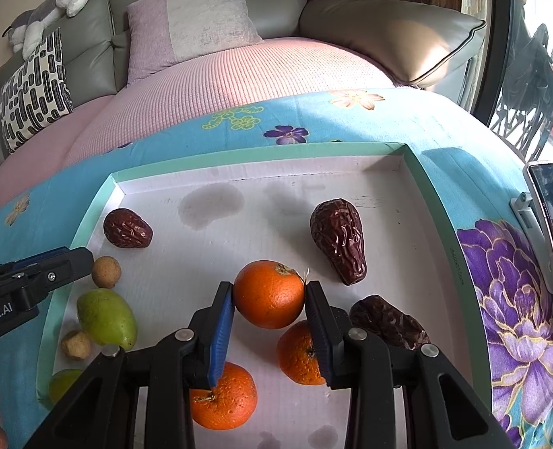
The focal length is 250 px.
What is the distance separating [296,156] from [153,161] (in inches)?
6.88

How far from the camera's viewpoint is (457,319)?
117mm

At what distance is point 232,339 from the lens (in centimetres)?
13.7

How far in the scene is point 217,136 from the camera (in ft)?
0.896

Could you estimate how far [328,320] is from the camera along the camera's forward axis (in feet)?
0.276

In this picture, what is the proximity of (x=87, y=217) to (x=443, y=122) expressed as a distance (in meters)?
0.432

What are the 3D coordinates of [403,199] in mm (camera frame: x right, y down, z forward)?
(107, -21, 187)

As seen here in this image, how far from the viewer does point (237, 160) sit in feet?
0.682

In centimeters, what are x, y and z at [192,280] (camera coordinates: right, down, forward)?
(-5.9, 4.0, 16.4)

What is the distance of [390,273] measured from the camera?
151 mm

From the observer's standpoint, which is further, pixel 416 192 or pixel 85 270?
pixel 416 192

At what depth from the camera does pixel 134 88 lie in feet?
1.621

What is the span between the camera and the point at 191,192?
217 mm

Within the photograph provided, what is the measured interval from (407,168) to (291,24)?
81.2 centimetres

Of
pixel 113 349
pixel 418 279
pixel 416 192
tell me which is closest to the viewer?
pixel 113 349

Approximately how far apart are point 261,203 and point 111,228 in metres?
0.126

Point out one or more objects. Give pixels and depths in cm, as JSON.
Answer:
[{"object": "wrinkled dark-brown date-like fruit", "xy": [340, 239], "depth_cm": 14.4}, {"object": "orange mandarin", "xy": [269, 293], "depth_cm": 10.3}, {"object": "pink-covered grey sofa", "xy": [228, 69], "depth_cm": 41.0}]

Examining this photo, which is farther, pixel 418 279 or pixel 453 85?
pixel 453 85
